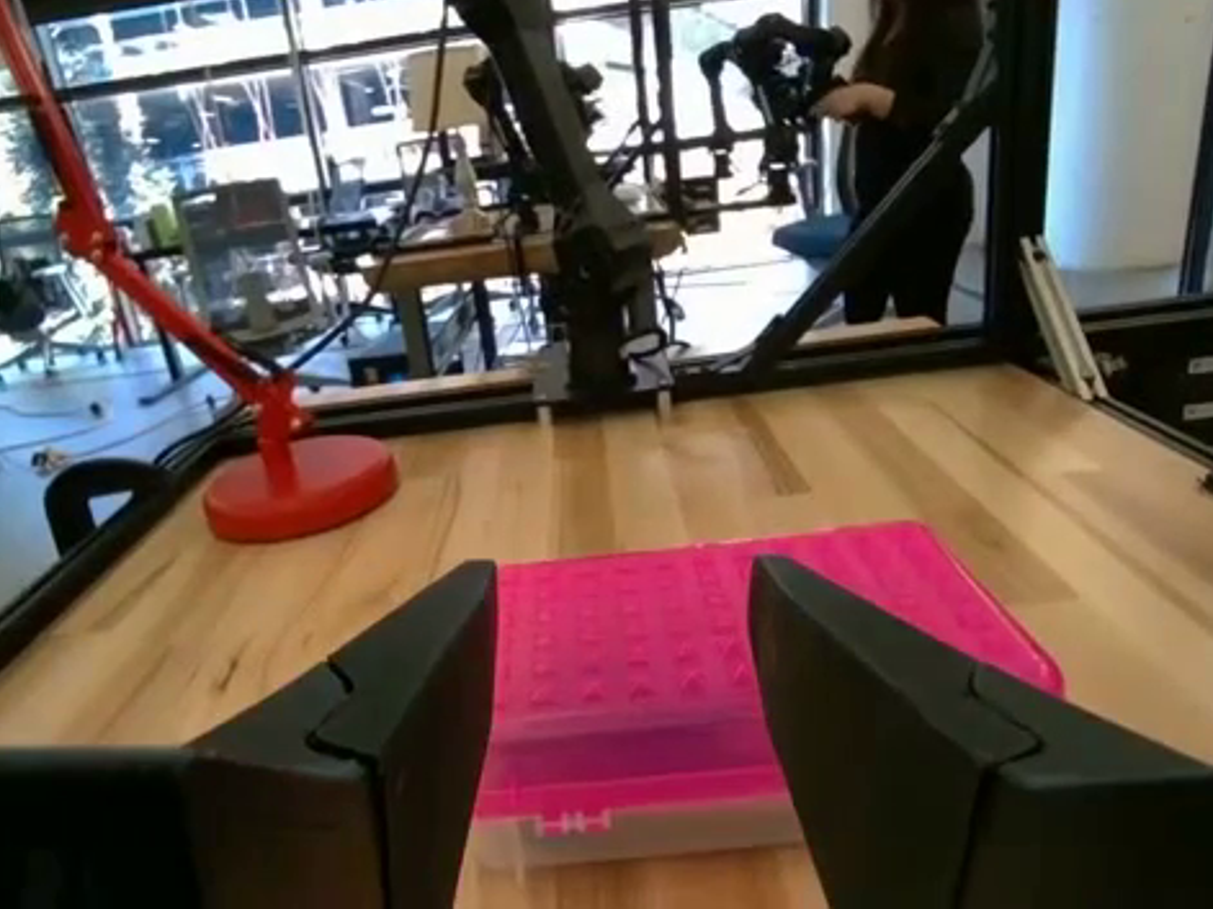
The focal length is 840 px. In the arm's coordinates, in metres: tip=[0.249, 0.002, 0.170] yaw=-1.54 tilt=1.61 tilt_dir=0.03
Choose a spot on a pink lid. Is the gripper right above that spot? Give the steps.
Pink lid: at (629, 712)
Where the gripper would land: below the image
Gap right in the image ≈ 0.000 m
Gap up in the image ≈ 0.136 m
Image right, in the arm's axes = (cos(yaw), sin(yaw)) = (cos(-1.54), sin(-1.54)) = (0.031, -1.000)
Image up, in the arm's axes = (-sin(yaw), cos(yaw)) = (1.000, 0.031)
Move = gap right × image right + gap up × image up = 0.000 × (0.031, -1.000) + 0.136 × (1.000, 0.031) = (0.136, 0.004) m
New position = tip + move = (0.249, 0.002) + (0.136, 0.004) = (0.385, 0.006) m
Distance to move = √(0.136² + 0.004²) = 0.136 m
Lined up (within 0.02 m)? 0.136 ≥ 0.02, so no
